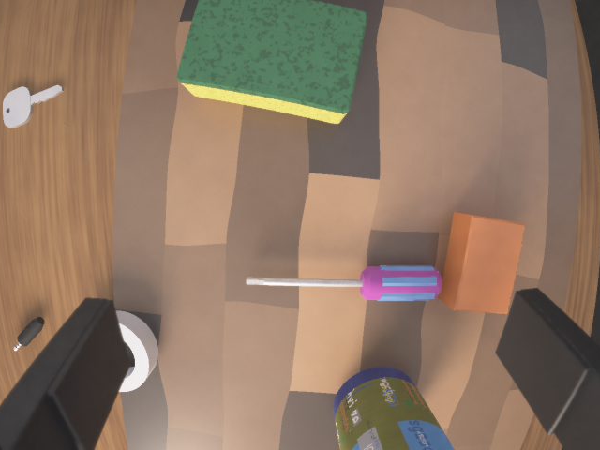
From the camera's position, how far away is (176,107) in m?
0.212

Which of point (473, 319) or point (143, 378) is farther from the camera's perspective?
point (473, 319)

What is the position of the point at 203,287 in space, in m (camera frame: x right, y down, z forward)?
(-0.058, 0.038, 0.223)

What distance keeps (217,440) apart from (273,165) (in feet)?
0.631

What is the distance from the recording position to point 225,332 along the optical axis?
0.742 ft

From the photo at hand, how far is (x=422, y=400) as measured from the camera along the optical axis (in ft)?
0.649

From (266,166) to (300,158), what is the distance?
0.020 meters

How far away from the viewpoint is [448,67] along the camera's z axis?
214 mm

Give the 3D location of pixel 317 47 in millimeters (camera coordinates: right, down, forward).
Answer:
(9, -89, 175)

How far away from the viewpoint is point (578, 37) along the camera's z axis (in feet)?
0.705

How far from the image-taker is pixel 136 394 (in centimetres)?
22.9

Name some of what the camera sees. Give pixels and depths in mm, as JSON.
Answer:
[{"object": "key", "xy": [24, 104], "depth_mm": 206}, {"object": "plug", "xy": [30, 332], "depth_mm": 215}, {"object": "block", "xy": [481, 263], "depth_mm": 199}, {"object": "screwdriver", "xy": [377, 282], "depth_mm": 206}, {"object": "sponge", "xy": [275, 55], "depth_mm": 175}]

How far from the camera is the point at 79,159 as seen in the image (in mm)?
215

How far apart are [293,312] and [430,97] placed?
0.514ft

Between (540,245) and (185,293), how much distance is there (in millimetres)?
239

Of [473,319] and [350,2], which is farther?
[473,319]

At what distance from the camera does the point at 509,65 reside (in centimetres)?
21.4
